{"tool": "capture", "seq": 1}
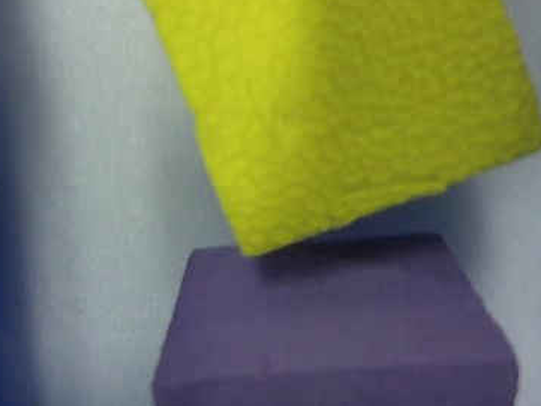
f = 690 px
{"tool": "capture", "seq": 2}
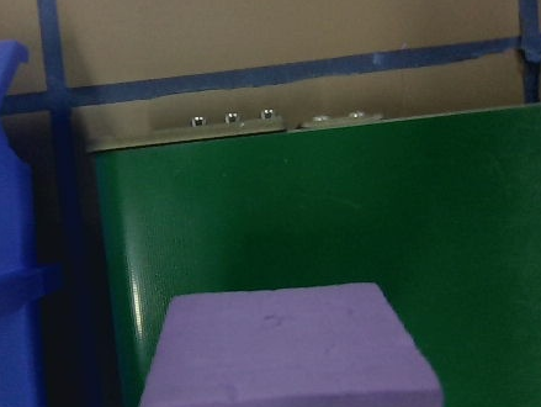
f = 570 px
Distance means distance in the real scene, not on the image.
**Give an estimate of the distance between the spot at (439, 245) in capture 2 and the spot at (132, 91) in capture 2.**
15.6cm

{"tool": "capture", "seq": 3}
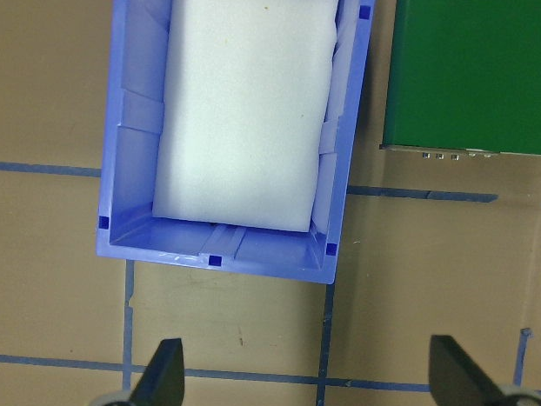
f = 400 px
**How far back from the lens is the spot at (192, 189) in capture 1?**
18.3cm

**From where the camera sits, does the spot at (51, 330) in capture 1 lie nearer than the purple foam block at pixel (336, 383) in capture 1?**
no

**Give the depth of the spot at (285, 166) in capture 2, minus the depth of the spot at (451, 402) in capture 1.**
10.4cm

